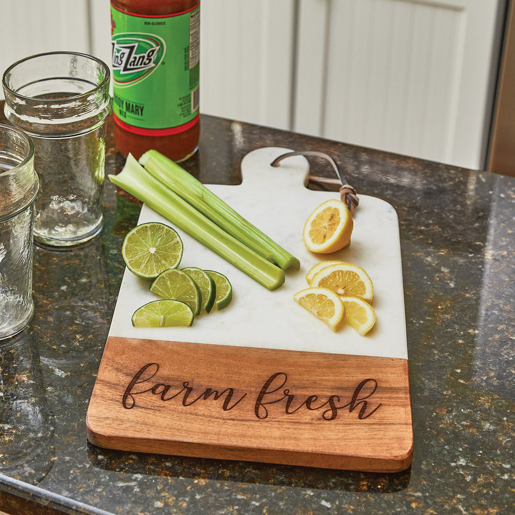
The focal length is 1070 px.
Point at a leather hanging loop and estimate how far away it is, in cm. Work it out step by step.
Location: (345, 186)
Edge pixels: (286, 152), (359, 199)
Span in pixels = √((359 − 286)² + (199 − 152)²) = 87 px
Actual span ≈ 7.6 cm
Distance from the camera = focal length × actual span ÷ span in pixels = 1070 × 7.6 ÷ 87 = 93.5 cm
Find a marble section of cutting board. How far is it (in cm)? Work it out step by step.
Location: (278, 305)
Edge pixels: (121, 284), (400, 262)
Span in pixels = √((400 − 121)² + (284 − 262)²) = 280 px
Actual span ≈ 22.6 cm
Distance from the camera = focal length × actual span ÷ span in pixels = 1070 × 22.6 ÷ 280 = 86.4 cm
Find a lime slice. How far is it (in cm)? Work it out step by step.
Location: (163, 314)
Edge pixels: (132, 316), (192, 313)
Span in pixels = √((192 − 132)² + (316 − 313)²) = 60 px
Actual span ≈ 4.6 cm
Distance from the camera = focal length × actual span ÷ span in pixels = 1070 × 4.6 ÷ 60 = 82.0 cm
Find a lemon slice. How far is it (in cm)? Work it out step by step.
Location: (345, 280)
Edge pixels: (315, 273), (373, 286)
Span in pixels = √((373 − 315)² + (286 − 273)²) = 59 px
Actual span ≈ 4.7 cm
Distance from the camera = focal length × actual span ÷ span in pixels = 1070 × 4.7 ÷ 59 = 85.2 cm
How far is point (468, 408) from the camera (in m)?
0.782
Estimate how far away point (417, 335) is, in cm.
84.1
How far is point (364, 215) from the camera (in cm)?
94.9
